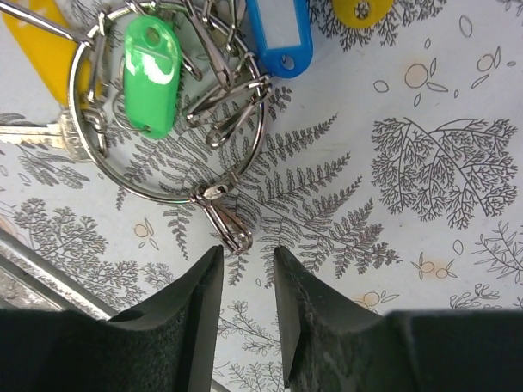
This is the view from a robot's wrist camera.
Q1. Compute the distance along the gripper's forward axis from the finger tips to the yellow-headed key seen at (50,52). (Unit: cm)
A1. 5.3 centimetres

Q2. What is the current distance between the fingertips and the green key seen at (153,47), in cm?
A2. 9.0 centimetres

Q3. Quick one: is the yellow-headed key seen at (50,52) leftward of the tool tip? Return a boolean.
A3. true

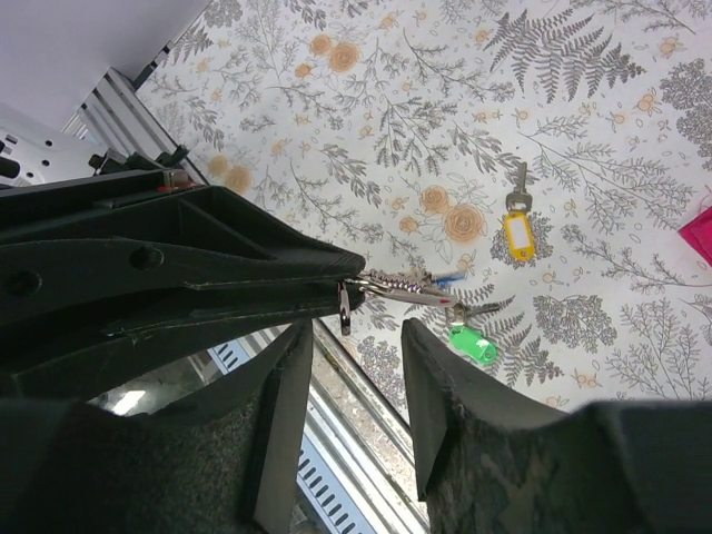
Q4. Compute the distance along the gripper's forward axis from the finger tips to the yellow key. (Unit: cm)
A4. 21.6 centimetres

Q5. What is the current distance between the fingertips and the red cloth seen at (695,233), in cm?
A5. 35.6 centimetres

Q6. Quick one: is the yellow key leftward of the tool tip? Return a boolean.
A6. false

